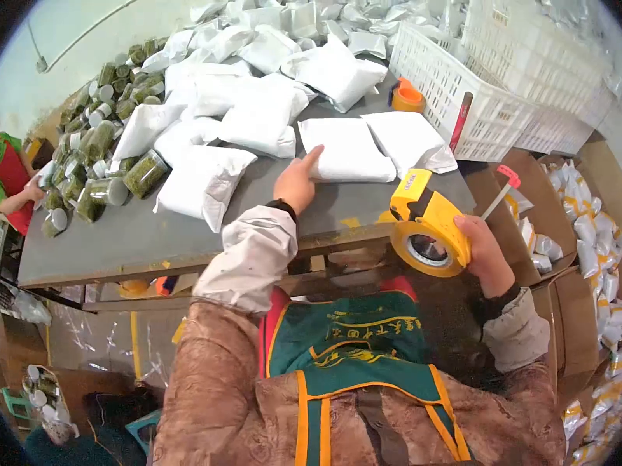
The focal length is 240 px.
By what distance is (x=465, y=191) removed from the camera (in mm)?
531

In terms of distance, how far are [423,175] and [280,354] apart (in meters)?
0.496

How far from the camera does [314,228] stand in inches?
19.70

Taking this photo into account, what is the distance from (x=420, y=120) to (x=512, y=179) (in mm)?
362

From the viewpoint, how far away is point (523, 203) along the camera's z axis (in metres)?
0.881

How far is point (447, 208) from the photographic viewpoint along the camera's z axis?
0.299 metres

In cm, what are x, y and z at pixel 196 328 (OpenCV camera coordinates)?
(-12.7, 10.5, 22.8)

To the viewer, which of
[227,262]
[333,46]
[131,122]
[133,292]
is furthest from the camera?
[133,292]

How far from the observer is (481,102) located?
42.9 cm

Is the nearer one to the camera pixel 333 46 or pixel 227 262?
pixel 227 262

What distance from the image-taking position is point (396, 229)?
1.249ft

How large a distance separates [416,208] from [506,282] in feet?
0.661

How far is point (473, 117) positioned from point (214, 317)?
72.8cm

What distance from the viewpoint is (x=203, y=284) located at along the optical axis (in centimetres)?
28.1

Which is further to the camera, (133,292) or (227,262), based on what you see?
(133,292)

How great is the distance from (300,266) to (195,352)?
80.3cm

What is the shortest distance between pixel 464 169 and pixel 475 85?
0.467 m

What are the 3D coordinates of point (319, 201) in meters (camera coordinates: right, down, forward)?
(0.019, -0.071, 0.527)

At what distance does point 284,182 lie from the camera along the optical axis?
1.414 ft

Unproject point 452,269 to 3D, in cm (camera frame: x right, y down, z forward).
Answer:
(22.4, 5.8, 32.7)

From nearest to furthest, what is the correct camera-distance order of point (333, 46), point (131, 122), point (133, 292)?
point (131, 122)
point (333, 46)
point (133, 292)

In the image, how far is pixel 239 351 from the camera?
0.772 ft
